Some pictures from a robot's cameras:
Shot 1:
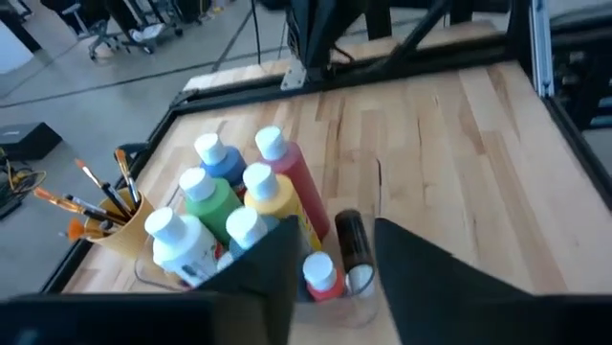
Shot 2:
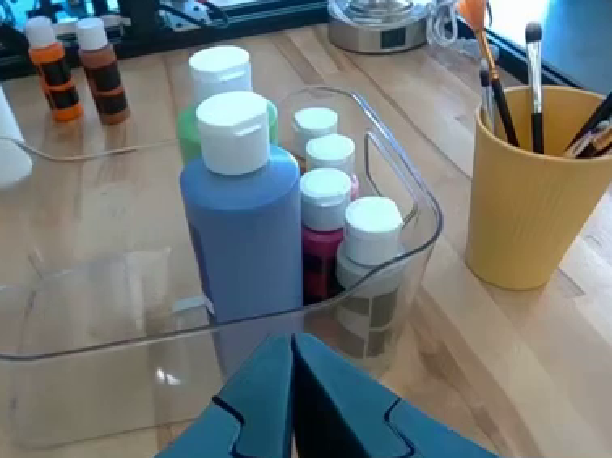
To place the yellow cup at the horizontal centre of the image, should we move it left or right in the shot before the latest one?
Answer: right
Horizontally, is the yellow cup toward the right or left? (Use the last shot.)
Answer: right
